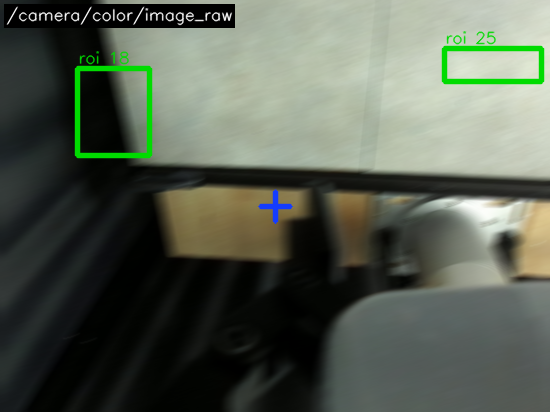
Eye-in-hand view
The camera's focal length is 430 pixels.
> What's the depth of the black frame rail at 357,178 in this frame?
21.0 inches
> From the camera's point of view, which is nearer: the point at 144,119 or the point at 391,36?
The point at 391,36
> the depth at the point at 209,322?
31.9 inches
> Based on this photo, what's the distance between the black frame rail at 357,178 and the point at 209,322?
17.3 inches
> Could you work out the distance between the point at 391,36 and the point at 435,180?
7.2 inches
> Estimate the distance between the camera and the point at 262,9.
17.5 inches
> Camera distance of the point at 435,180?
20.7 inches
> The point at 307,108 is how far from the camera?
19.6 inches
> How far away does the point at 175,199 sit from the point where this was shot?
23.4 inches
